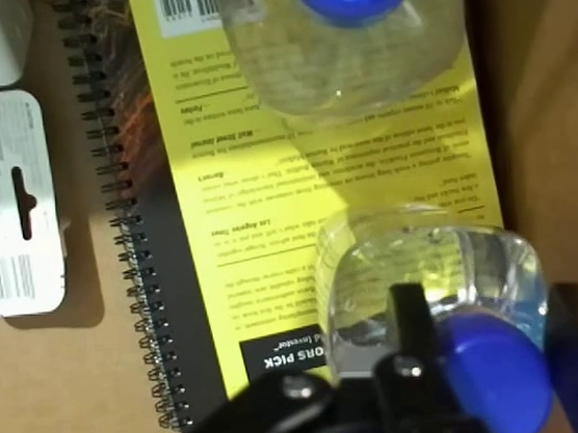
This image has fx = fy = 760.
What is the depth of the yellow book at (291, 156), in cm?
33.1
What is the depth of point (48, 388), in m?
0.363
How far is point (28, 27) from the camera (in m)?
0.337
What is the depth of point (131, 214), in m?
0.354
